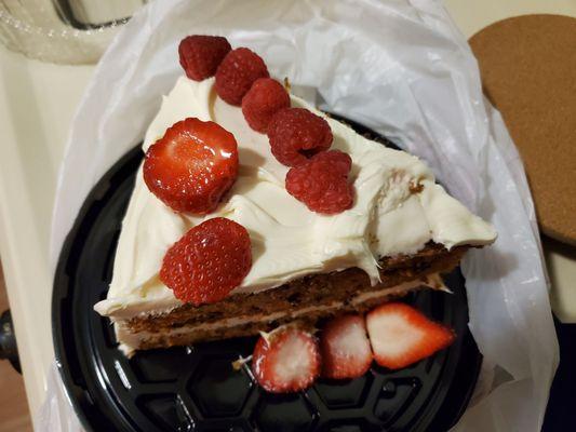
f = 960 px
camera range to the fresh strawberry half located at x=191, y=165: 34 cm
closest to lens, the point at x=304, y=244 or the point at x=317, y=93: the point at x=304, y=244
distance camera to the point at x=367, y=225: 34 cm
the point at x=527, y=237 to the fresh strawberry half located at x=191, y=165 dist: 13 cm
camera depth of the point at x=527, y=237: 37 cm
dist the point at x=317, y=93 to the point at x=304, y=244: 11 cm
